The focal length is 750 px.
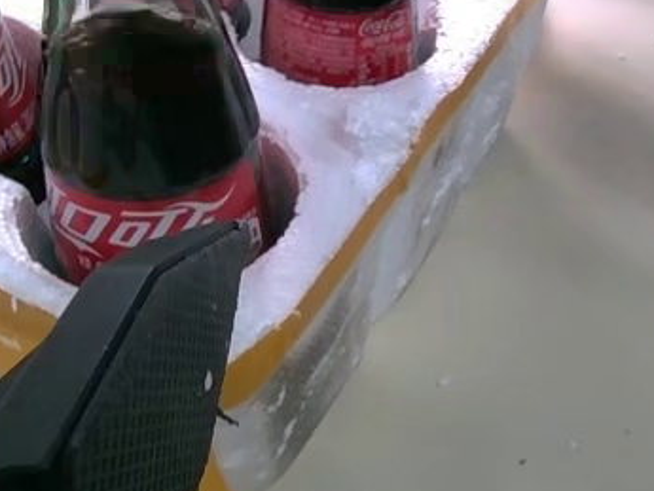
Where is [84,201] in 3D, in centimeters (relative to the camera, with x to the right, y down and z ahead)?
(-5.0, -0.9, 16.5)

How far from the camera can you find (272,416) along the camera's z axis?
194 millimetres

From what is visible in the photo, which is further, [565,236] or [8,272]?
[565,236]

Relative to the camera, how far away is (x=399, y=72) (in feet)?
0.776

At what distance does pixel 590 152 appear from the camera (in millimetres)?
349

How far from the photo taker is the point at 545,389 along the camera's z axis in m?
0.264

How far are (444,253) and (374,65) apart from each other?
0.102 meters

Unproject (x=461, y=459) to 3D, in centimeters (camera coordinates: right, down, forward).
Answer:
(4.4, 7.0, 24.7)

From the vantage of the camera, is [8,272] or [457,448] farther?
[457,448]

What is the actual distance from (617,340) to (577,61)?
188 mm

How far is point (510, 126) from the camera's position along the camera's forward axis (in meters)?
0.361

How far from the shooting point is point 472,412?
0.258m

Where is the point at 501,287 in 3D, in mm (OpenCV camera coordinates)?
(69, 17, 294)

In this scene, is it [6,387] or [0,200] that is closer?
[6,387]

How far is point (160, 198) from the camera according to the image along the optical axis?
0.164 meters

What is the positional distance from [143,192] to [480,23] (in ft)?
0.458

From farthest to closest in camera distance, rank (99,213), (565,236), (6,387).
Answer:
(565,236) > (99,213) > (6,387)

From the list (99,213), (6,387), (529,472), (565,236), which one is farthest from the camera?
(565,236)

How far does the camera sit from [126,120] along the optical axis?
0.155 m

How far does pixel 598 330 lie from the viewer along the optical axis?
0.280 metres

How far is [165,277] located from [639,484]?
0.701 feet

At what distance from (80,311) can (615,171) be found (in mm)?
312

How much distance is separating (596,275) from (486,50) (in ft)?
0.369
